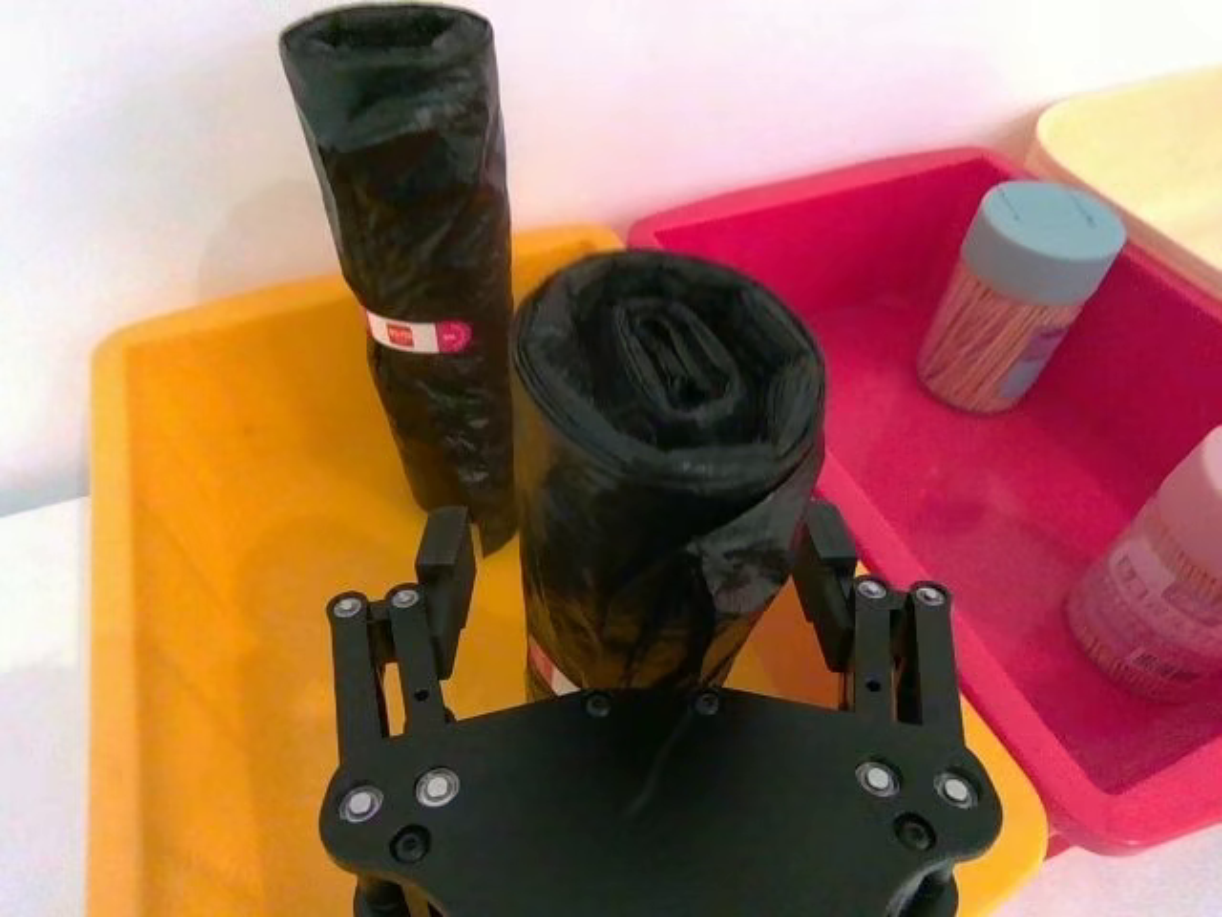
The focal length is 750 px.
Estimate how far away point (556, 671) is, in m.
0.15
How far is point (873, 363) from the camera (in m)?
0.35
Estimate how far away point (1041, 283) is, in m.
0.27
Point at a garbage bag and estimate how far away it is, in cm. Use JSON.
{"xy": [659, 461], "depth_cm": 9.4}
